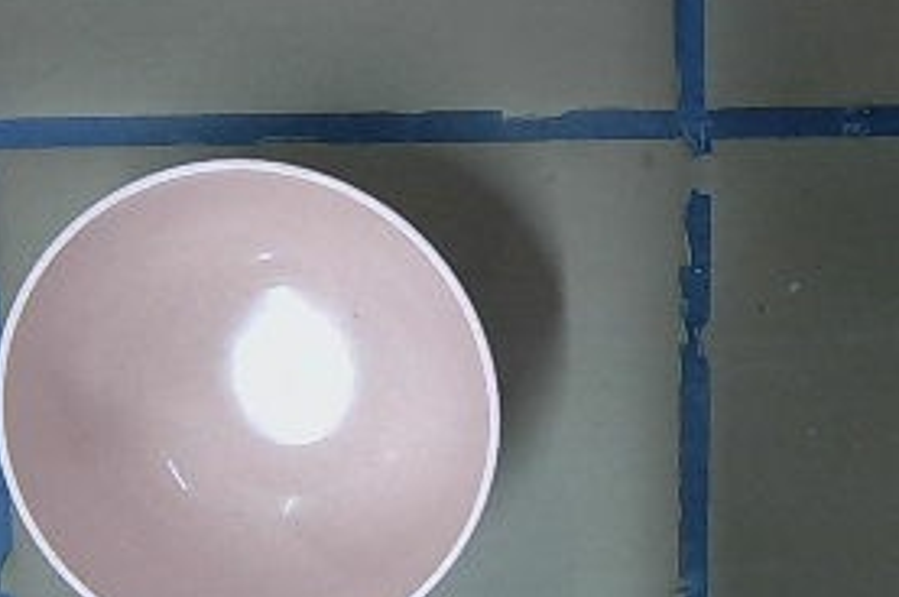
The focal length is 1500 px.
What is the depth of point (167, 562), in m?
0.481
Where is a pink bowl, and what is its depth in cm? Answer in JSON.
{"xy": [245, 368], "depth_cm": 49.8}
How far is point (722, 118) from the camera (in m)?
0.488
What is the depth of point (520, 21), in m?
0.486
